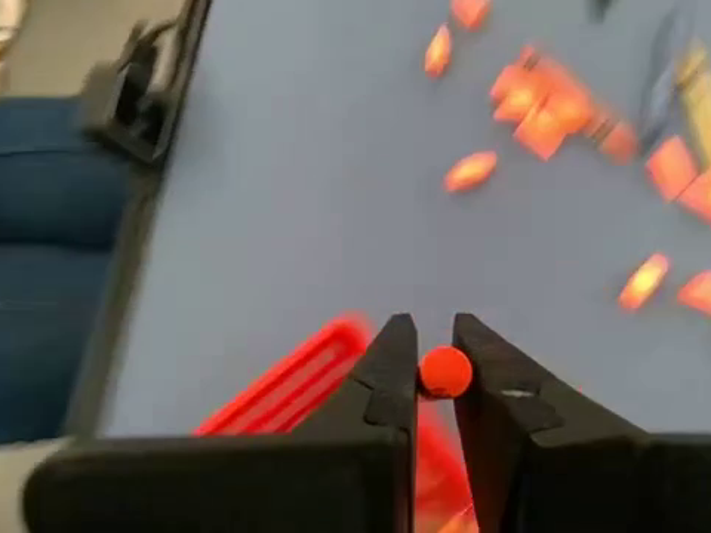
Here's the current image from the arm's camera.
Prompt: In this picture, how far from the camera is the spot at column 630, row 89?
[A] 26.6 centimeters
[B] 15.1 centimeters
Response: [A] 26.6 centimeters

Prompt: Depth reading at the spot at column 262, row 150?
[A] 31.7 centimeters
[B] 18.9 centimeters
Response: [A] 31.7 centimeters

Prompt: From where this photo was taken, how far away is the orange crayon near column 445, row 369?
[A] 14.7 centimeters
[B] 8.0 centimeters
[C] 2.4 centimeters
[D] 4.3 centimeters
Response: [B] 8.0 centimeters

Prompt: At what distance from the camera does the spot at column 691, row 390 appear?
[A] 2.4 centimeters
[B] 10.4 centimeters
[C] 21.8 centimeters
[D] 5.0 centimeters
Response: [C] 21.8 centimeters

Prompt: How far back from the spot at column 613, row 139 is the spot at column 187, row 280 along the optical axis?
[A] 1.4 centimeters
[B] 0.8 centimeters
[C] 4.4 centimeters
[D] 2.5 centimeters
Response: [C] 4.4 centimeters

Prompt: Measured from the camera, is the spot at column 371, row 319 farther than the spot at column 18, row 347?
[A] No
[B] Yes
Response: [A] No

